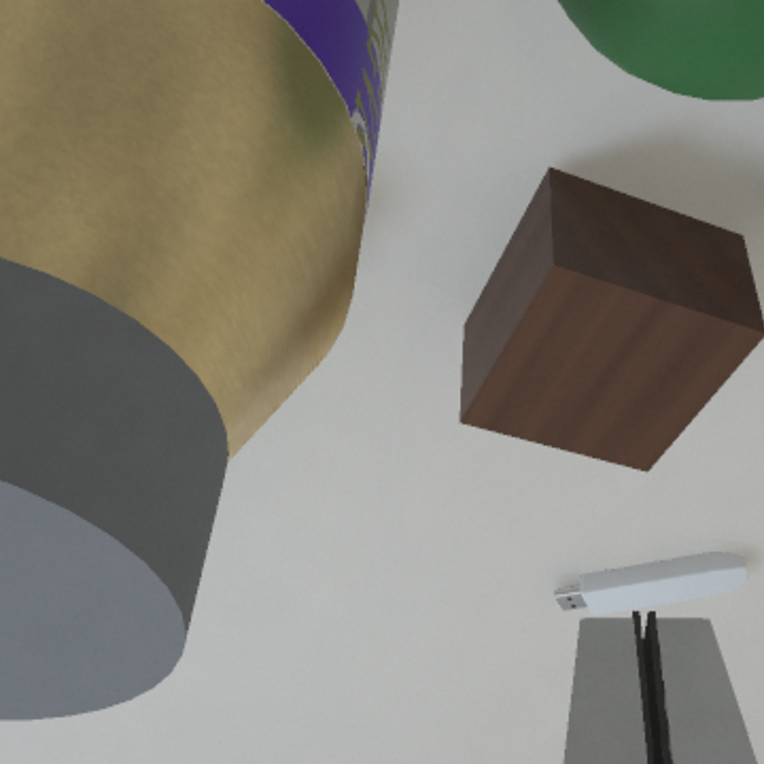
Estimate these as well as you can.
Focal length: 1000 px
Need the left-right offset of the plug at <654, 582> wrt the fingertips. I need it in cm.
right 1.5
Determine whether the bottle is within 5 cm of the end-effector fingertips. Yes or no?
no
How far must I translate sideways so my jaws align with the block? I need it in cm.
left 0.2
